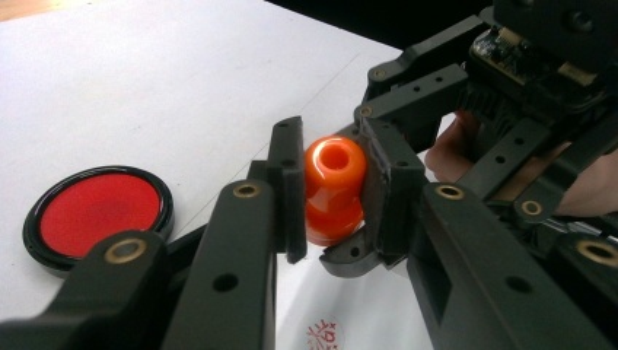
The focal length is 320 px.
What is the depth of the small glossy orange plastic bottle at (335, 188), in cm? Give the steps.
True size ~ 3.5 cm
Edge pixels: (335, 136), (335, 242)
Size in the image = 242 - 136 = 106 px
Distance = focal length * true size / size in the image = 320 * 3.5 / 106 = 10.6 cm
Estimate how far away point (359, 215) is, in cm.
10.3
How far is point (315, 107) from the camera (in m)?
0.298
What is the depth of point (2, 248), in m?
0.158
